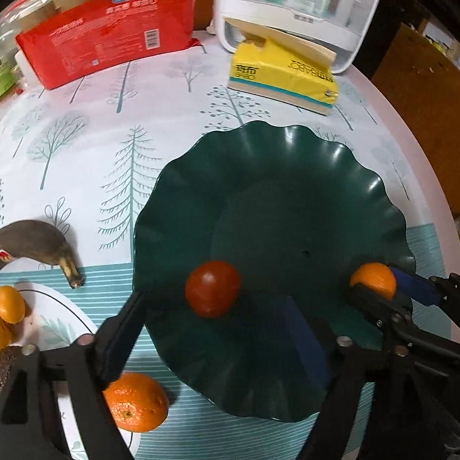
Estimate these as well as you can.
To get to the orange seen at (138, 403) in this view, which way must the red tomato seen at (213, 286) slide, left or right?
left
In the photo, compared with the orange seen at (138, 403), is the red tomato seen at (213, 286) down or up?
up
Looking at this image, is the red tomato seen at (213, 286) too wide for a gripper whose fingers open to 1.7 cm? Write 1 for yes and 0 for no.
1
